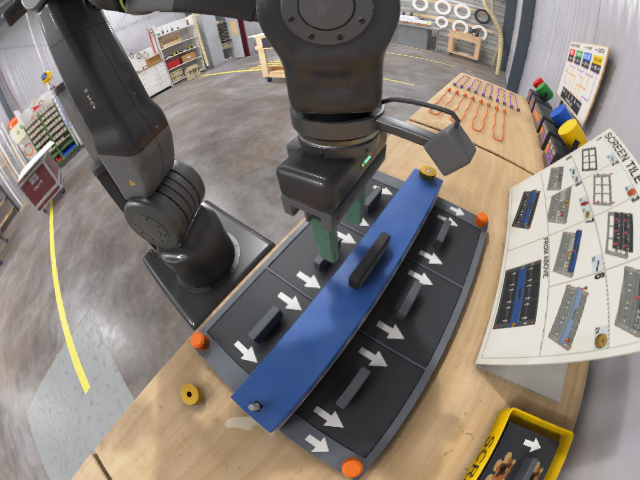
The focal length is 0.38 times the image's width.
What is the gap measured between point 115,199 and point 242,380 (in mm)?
468

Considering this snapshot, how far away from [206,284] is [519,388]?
0.579 meters

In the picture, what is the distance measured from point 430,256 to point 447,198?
0.171 metres

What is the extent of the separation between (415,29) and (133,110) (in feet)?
31.533

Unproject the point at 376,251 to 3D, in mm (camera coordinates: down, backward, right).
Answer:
(14, -279, 66)

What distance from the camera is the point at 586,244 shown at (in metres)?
0.181

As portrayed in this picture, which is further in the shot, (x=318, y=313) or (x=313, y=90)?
(x=318, y=313)

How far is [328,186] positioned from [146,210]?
0.290 m

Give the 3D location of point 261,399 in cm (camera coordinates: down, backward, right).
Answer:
(16.4, -20.6, -6.0)

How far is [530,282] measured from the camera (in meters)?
0.250

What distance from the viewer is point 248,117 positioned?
8.645ft

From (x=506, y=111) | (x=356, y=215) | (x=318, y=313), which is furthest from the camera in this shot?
(x=506, y=111)

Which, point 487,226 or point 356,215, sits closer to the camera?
point 356,215

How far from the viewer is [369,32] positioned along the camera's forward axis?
89mm

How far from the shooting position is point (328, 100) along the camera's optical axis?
127 millimetres

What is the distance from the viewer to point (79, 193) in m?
2.268

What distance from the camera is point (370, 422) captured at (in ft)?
0.706

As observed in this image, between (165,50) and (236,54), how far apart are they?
239.9 cm

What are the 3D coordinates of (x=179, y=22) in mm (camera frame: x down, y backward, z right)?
(-6444, -4207, -4162)

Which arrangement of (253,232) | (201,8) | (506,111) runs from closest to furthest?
(201,8)
(253,232)
(506,111)

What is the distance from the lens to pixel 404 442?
8.14 inches

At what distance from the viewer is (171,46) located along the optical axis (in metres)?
4.557
